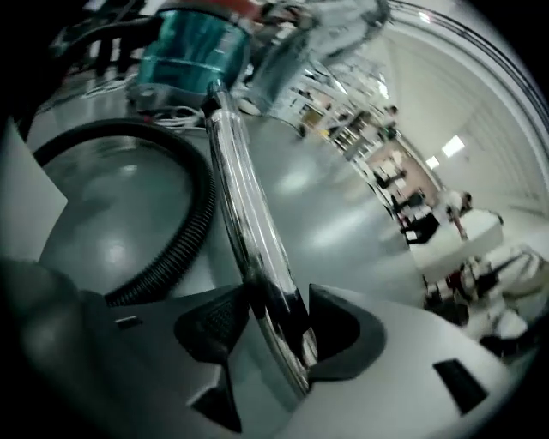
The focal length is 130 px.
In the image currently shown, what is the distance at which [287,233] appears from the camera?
0.908 feet

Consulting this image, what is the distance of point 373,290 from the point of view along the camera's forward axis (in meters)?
0.352

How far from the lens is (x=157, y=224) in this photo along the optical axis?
6.30 inches

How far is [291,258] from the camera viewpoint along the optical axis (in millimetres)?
248

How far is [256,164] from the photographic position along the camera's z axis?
0.350 metres

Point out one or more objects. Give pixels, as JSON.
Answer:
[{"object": "black ribbed hose", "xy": [184, 241]}]

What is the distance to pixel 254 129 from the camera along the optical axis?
0.488 m

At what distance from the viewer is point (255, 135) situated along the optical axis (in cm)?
45.4
